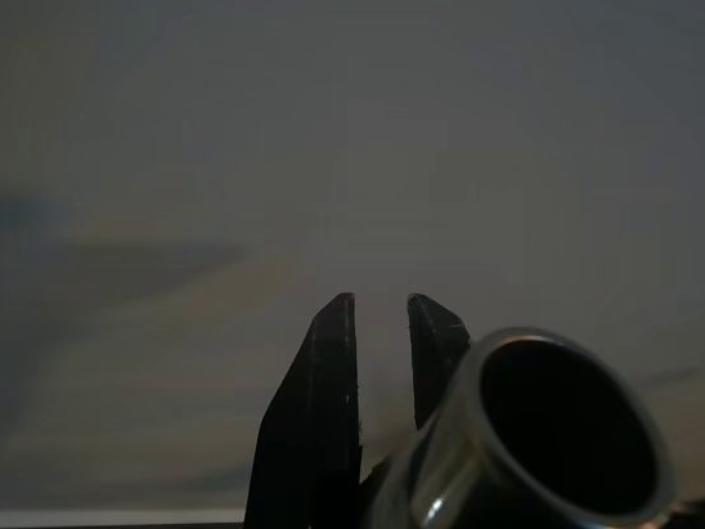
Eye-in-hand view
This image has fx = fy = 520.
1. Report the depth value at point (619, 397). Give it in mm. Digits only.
67
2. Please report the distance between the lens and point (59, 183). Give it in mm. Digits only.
149
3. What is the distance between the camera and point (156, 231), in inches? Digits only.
6.7
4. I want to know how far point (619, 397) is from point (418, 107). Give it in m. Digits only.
0.102
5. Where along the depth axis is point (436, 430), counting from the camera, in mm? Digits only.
64
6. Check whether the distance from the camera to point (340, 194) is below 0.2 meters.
Yes
